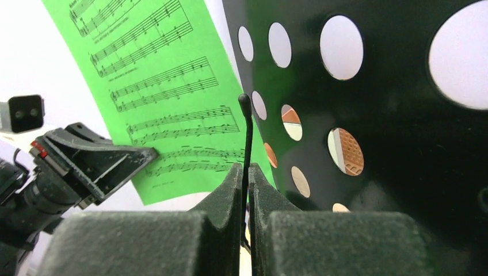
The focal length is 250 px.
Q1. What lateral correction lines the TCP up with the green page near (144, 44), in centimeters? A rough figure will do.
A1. Roughly 10 cm left for the green page near (144, 44).

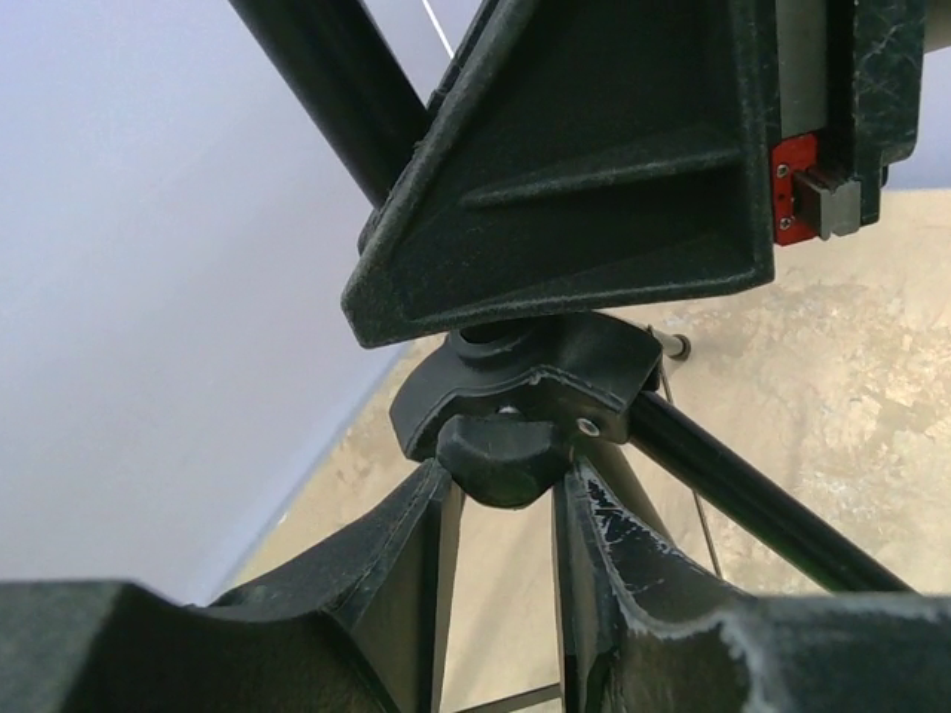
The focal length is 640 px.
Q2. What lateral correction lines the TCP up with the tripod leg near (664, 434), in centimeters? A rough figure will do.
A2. Roughly 3 cm right for the tripod leg near (664, 434).

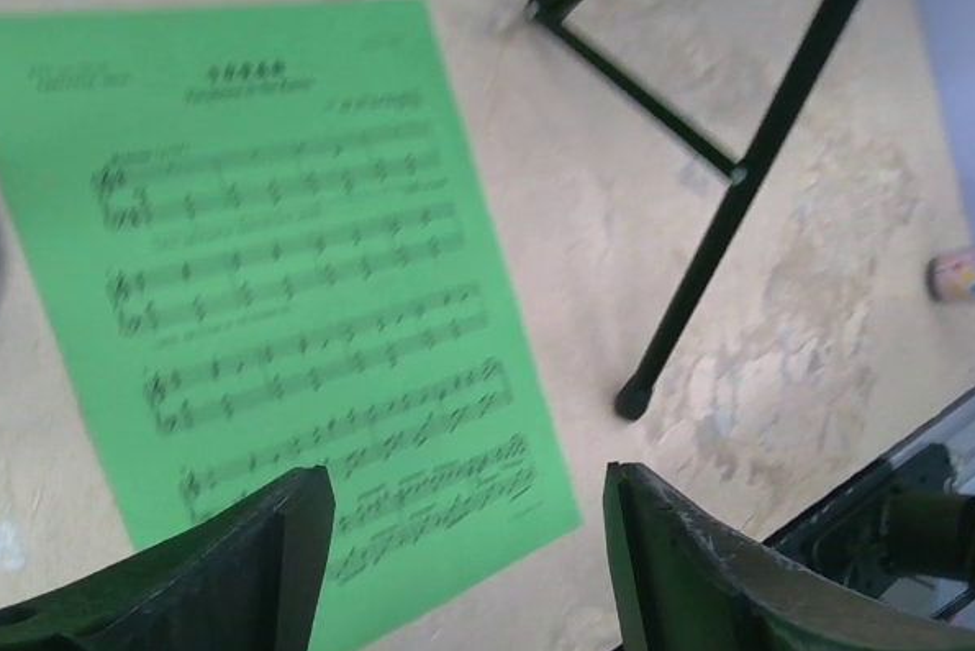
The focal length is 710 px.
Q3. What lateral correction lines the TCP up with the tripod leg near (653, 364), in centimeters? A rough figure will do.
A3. Roughly 9 cm right for the tripod leg near (653, 364).

